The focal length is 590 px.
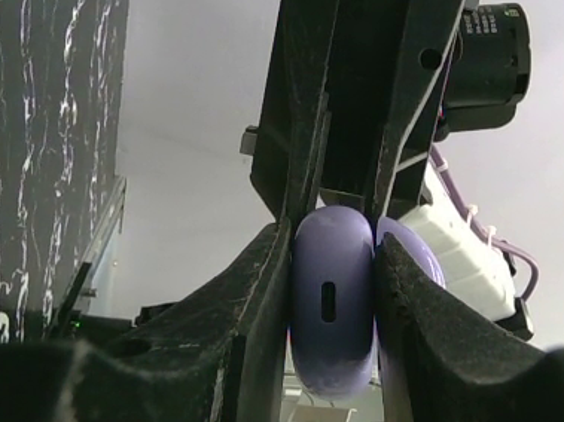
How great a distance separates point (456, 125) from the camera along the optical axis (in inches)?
13.13

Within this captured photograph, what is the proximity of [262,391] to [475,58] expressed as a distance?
0.801 ft

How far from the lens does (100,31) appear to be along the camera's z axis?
550 millimetres

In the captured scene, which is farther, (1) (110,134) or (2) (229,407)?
(1) (110,134)

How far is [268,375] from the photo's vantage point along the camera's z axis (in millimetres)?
107

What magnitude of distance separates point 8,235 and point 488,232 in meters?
0.36

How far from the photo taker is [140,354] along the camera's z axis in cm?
7.3

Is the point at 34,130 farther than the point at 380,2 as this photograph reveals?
Yes

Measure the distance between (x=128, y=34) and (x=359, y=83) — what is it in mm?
567

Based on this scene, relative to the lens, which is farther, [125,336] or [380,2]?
[380,2]

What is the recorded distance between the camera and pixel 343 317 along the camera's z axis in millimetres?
134

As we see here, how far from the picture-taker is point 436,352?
7.0 cm

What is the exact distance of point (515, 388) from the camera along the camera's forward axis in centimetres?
4.0

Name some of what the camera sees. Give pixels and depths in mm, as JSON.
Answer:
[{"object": "purple charging case", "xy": [331, 306], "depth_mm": 133}]

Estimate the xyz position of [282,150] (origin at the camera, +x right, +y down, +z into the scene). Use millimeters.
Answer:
(0, -23, 224)

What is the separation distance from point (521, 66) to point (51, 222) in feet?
1.25

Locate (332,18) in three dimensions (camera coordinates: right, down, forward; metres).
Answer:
(0.018, -0.070, 0.206)

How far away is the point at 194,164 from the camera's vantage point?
82.6 cm
